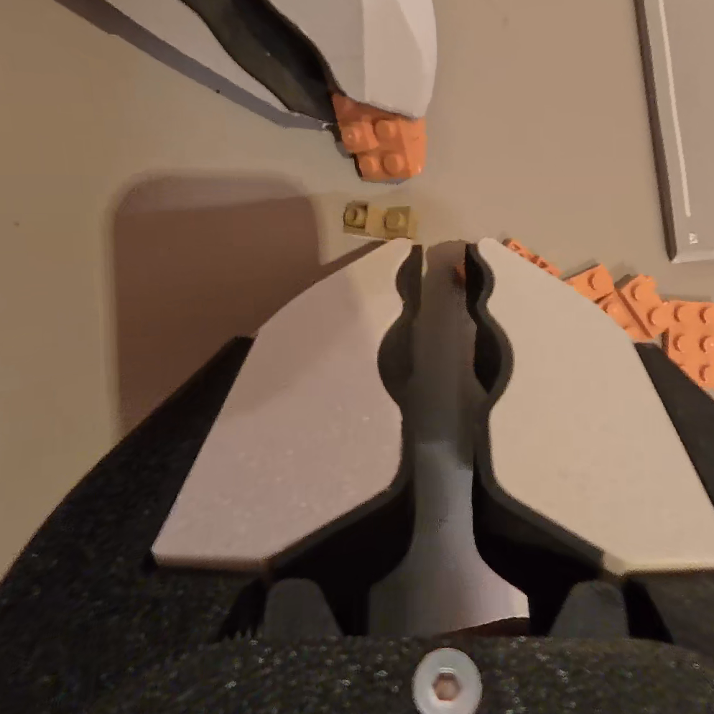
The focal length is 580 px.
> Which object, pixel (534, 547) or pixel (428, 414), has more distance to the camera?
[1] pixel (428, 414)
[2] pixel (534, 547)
1
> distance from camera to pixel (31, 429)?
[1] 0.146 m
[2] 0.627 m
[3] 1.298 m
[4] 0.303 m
1
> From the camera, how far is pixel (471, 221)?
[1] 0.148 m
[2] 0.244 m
1
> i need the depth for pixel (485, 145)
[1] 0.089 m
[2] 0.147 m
2
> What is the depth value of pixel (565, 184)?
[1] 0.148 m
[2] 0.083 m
1
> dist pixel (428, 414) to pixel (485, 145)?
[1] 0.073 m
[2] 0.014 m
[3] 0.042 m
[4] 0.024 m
1
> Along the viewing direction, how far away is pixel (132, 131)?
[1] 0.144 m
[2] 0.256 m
1
